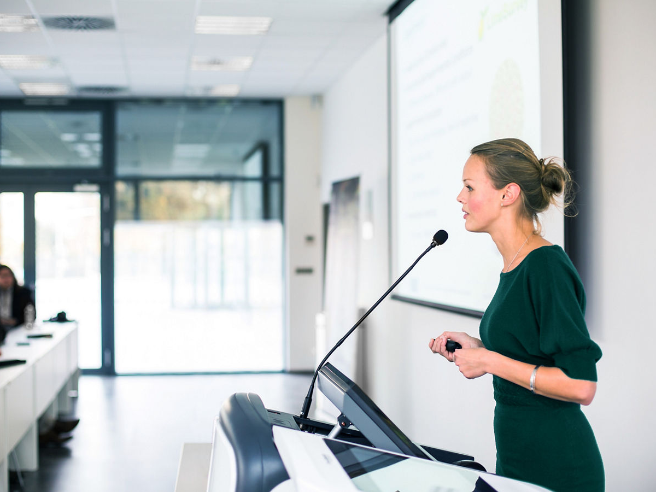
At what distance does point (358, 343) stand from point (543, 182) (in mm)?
3981

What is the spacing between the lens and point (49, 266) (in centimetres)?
758

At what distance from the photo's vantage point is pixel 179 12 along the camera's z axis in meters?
4.67

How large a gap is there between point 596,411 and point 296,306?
5675 mm

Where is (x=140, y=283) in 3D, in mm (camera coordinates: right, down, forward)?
(-2345, 468, 7712)

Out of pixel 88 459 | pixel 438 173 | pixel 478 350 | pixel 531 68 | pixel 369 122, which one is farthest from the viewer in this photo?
pixel 369 122

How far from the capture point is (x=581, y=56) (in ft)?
7.43

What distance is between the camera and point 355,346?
5.26 meters

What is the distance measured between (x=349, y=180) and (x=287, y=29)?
1.41 m

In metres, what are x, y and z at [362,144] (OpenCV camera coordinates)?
(0.32, -0.96, 5.83)

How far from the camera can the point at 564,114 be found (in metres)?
2.25

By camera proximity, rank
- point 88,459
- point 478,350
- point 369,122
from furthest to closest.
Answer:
point 369,122 > point 88,459 > point 478,350

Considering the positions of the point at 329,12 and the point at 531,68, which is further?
the point at 329,12

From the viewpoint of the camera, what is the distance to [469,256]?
10.4ft

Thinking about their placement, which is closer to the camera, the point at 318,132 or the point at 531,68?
the point at 531,68

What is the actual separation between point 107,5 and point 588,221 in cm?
381

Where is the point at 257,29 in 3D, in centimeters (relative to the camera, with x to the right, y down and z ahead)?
(-59, -180, 514)

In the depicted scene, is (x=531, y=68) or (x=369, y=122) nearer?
(x=531, y=68)

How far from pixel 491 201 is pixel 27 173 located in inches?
286

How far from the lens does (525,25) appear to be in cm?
262

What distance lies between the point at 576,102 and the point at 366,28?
310cm

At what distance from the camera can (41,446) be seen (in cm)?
485

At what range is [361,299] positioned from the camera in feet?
18.7
